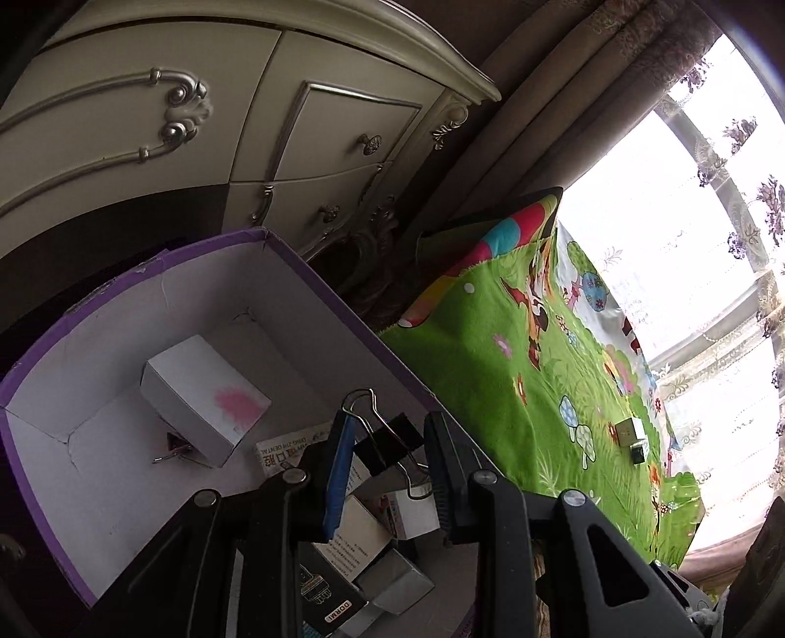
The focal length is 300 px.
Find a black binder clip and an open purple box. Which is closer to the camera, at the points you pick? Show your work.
Black binder clip: at (388, 444), depth ≈ 11.4 cm
Open purple box: at (196, 246), depth ≈ 16.7 cm
Compare the depths: 11.4 < 16.7
Answer: black binder clip
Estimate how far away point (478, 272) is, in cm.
25.5
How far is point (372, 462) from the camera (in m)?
0.113
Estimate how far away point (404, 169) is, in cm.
43.7
